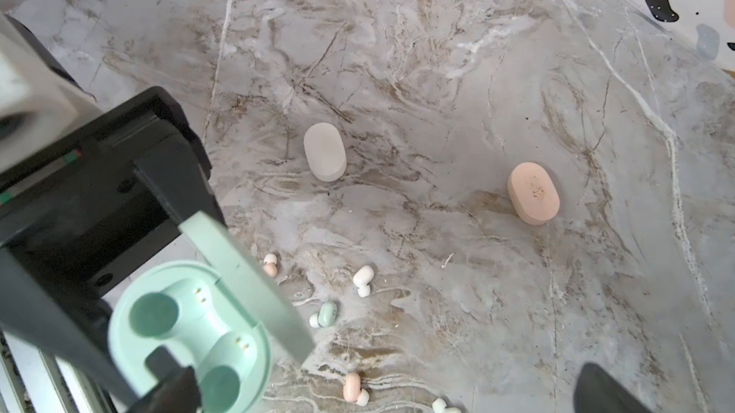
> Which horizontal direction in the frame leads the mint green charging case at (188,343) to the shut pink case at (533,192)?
Right.
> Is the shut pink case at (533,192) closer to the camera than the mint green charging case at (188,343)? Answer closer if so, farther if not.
Farther.
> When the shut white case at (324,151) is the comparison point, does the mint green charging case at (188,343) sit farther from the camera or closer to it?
Closer.
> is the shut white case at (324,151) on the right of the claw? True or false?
False.
